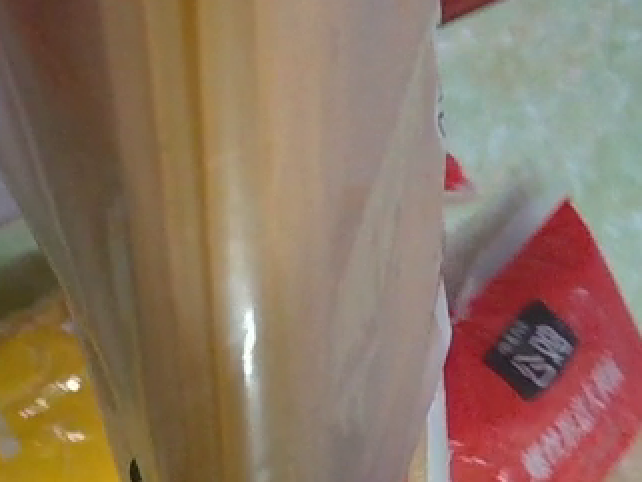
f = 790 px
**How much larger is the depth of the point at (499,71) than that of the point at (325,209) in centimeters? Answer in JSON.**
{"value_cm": 33.4}

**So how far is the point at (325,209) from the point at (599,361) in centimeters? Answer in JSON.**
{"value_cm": 28.8}

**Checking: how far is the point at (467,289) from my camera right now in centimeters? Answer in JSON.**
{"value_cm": 35.6}

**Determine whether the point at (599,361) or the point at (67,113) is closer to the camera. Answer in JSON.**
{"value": "point at (67,113)"}

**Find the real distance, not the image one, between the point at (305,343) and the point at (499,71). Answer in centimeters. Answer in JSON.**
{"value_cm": 36.0}

